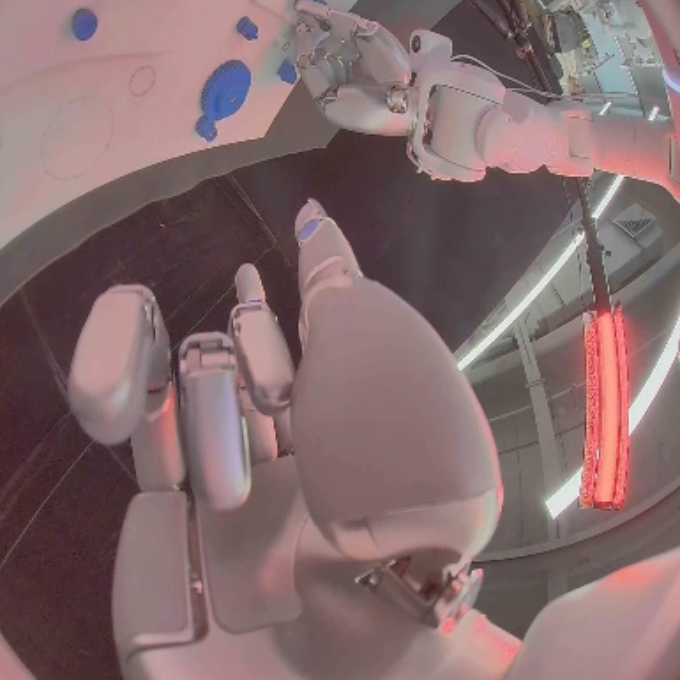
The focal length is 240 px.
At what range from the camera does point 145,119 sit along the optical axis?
128mm

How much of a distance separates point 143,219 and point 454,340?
1495mm

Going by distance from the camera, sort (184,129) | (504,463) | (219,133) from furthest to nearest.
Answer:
(504,463) → (219,133) → (184,129)

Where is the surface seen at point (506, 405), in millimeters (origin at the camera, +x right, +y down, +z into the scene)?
(1930, 639, 2391)

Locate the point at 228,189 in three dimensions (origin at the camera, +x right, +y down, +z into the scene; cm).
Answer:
(-47.2, -51.1, 86.1)

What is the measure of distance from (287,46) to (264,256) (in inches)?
32.56

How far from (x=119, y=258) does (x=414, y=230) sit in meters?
1.163

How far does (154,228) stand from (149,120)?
69.6 cm

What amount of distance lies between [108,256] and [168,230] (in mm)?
229

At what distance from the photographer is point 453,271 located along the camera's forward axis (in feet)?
3.552

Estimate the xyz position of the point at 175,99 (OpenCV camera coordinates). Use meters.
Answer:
(-0.152, -0.179, 0.141)

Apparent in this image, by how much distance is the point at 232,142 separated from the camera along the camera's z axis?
0.931 ft

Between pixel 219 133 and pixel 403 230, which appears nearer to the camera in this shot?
pixel 219 133

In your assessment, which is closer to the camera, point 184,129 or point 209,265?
point 184,129

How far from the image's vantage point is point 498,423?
2.475 meters

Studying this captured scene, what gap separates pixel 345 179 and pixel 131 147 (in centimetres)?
90.0

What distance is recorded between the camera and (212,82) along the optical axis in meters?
0.153

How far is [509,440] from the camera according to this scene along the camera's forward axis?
7.720 ft

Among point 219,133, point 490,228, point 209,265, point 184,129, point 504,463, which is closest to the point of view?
point 184,129

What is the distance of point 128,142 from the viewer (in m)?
0.129

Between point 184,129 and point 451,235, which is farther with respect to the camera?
point 451,235

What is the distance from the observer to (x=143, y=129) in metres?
0.135

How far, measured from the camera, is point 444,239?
1021 mm
